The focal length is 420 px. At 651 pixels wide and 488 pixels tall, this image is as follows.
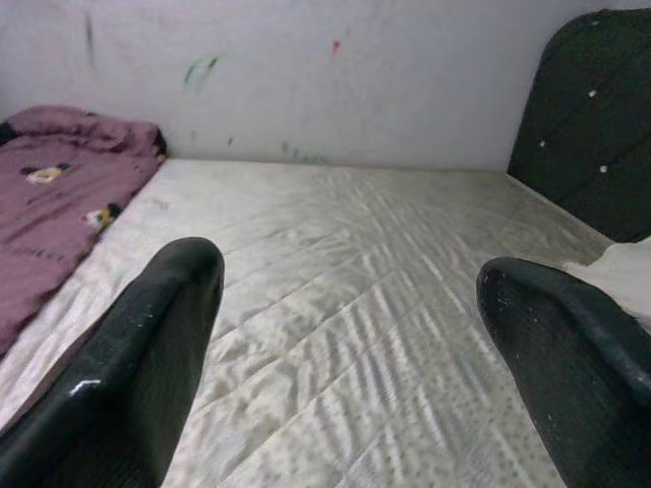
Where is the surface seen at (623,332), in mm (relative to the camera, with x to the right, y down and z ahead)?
(46, 14, 63)

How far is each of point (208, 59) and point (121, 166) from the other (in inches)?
16.21

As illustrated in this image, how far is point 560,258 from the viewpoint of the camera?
97.5cm

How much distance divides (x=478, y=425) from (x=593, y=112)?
1.020 m

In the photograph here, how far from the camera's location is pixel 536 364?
0.080 m

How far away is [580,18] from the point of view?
50.10 inches

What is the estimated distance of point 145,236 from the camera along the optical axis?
0.883 metres

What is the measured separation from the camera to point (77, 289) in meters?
0.705

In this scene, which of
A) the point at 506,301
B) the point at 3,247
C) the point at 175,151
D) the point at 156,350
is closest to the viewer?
the point at 156,350

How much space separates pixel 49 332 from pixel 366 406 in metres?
0.478

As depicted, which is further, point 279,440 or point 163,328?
point 279,440

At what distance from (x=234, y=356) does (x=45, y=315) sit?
0.311m

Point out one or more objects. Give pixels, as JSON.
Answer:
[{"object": "pale wall", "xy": [327, 70]}]

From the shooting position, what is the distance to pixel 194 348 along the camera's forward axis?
85mm

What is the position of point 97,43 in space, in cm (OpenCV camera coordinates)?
(-65.8, -57.2, 116.6)

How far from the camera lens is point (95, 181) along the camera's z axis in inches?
40.51

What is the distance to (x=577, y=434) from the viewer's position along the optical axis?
6.9cm

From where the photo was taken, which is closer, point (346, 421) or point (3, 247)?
point (346, 421)
